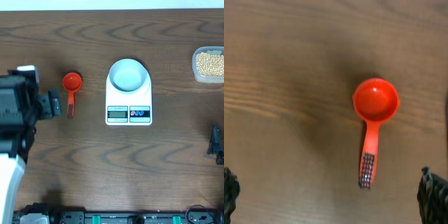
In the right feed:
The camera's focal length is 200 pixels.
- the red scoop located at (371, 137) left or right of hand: Right.
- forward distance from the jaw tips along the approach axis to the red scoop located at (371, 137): 168 mm.
